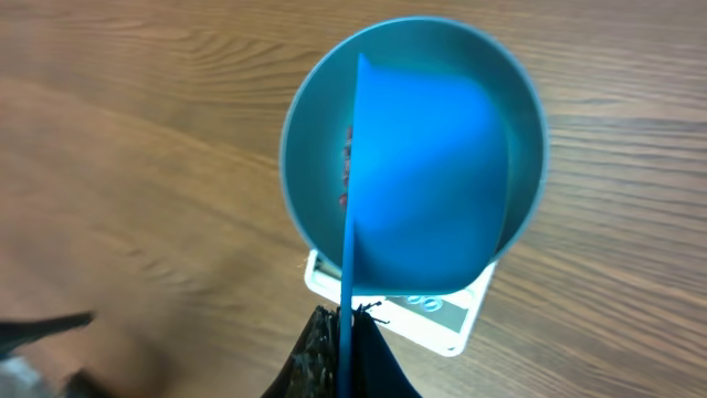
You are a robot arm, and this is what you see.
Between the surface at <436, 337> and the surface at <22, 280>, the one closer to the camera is the surface at <436, 337>.
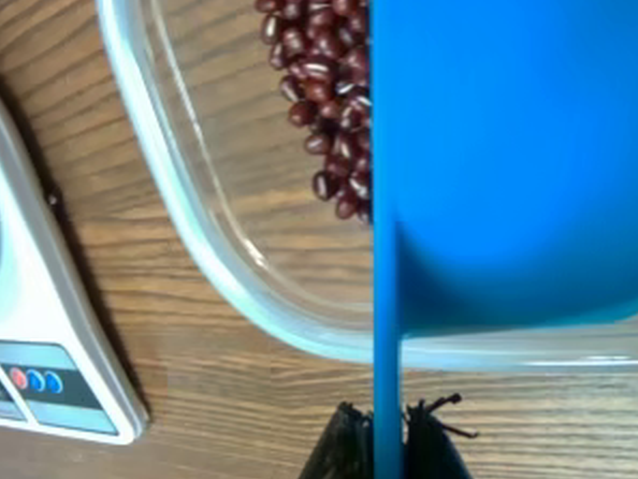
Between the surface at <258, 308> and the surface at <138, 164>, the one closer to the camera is the surface at <258, 308>.
